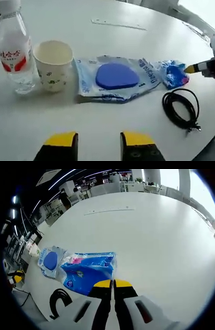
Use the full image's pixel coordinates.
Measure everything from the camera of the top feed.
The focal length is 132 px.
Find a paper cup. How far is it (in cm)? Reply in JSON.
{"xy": [52, 65], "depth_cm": 18.9}
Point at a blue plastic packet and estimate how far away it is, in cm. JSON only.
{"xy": [173, 74], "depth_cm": 35.5}
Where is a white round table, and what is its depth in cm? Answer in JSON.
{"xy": [84, 15], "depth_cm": 58.0}
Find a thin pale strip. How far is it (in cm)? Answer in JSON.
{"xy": [118, 24], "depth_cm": 57.6}
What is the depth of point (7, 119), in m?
0.18
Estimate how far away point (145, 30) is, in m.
0.63
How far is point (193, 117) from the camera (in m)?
0.26
